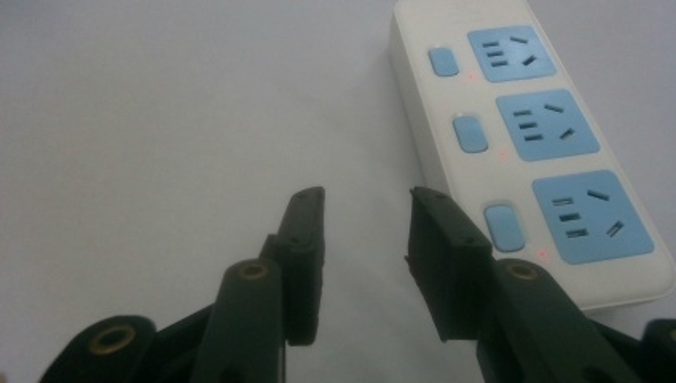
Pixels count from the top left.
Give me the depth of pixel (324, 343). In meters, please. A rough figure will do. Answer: 0.14 m
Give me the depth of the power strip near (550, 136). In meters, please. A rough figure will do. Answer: 0.14 m
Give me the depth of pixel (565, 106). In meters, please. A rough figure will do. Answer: 0.15 m
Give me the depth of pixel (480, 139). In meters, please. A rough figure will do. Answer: 0.14 m
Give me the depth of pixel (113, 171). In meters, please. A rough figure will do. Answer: 0.18 m
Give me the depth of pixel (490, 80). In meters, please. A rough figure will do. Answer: 0.16 m
